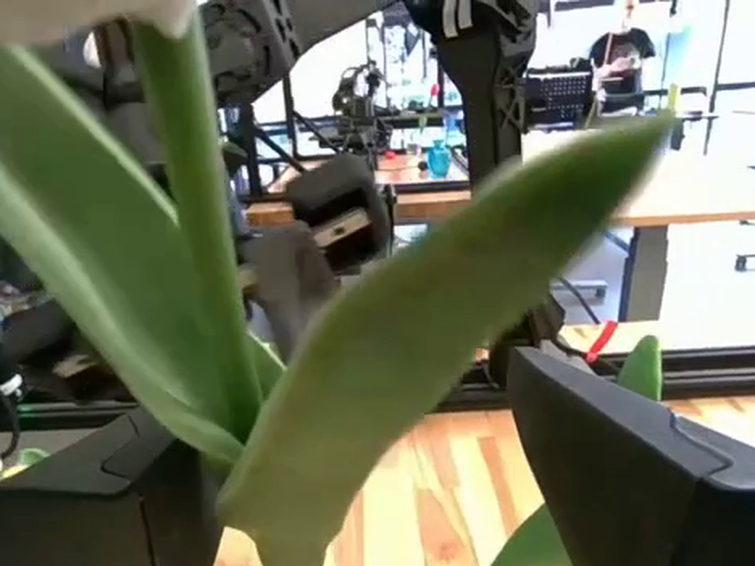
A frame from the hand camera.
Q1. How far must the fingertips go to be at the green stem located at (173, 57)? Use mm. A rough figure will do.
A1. 73

